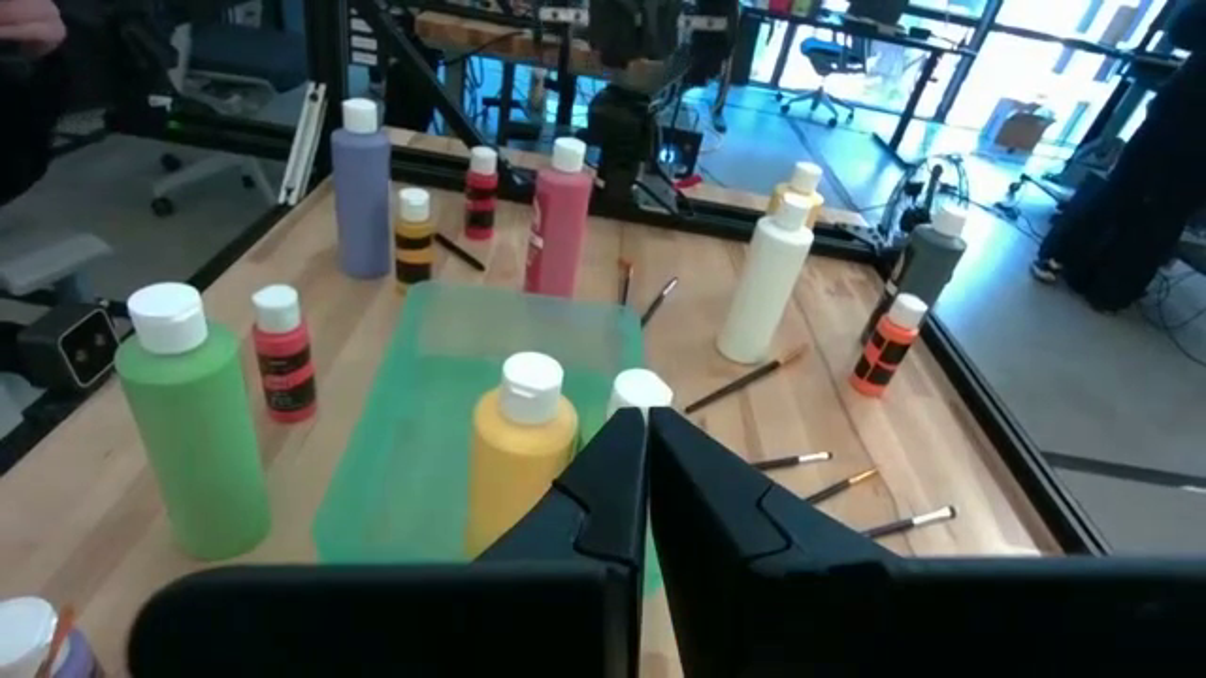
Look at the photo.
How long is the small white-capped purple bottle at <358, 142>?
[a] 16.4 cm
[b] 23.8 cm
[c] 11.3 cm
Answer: a
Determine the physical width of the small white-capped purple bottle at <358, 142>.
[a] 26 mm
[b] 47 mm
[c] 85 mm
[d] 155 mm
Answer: b
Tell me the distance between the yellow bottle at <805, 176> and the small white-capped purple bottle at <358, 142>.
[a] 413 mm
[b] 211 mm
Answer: a
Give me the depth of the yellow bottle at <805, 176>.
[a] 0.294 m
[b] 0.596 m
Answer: b
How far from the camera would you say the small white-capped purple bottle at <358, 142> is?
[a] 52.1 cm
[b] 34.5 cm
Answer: a
